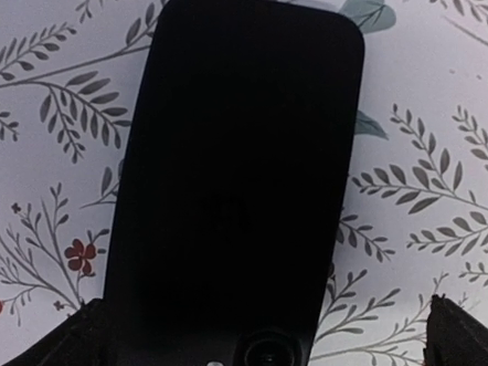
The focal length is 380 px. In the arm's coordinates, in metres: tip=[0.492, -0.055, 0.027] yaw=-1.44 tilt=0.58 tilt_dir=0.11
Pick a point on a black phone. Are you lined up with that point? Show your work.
Black phone: pixel (234, 175)
Spot straight below the gripper: (269, 303)
Error right in the image ≈ -0.012 m
Error up in the image ≈ 0.042 m
Image right, in the arm's axes = (cos(yaw), sin(yaw)) = (cos(-1.44), sin(-1.44)) = (0.130, -0.991)
Image up, in the arm's axes = (-sin(yaw), cos(yaw)) = (0.991, 0.130)
Move = error right × image right + error up × image up = -0.012 × (0.130, -0.991) + 0.042 × (0.991, 0.130) = (0.040, 0.017) m
Target = tip + move = (0.492, -0.055) + (0.040, 0.017) = (0.532, -0.038) m
Distance to move = √(0.040² + 0.017²) = 0.043 m
Lined up (within 0.02 m)? 0.043 ≥ 0.02, so no
